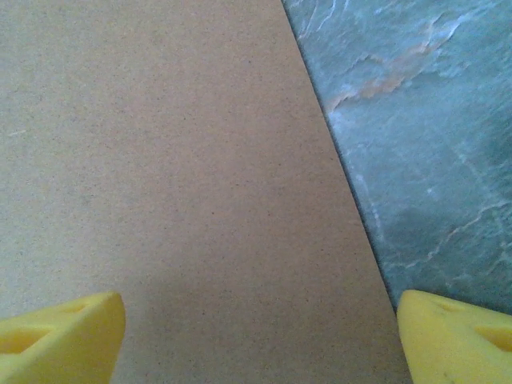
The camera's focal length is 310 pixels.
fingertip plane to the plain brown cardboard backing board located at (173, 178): 3.6 centimeters
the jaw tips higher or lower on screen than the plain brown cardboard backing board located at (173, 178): Lower
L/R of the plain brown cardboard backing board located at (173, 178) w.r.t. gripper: Left
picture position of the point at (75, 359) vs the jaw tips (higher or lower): Lower
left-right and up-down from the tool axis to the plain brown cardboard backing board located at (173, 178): 3.2 centimeters to the left and 2.6 centimeters up
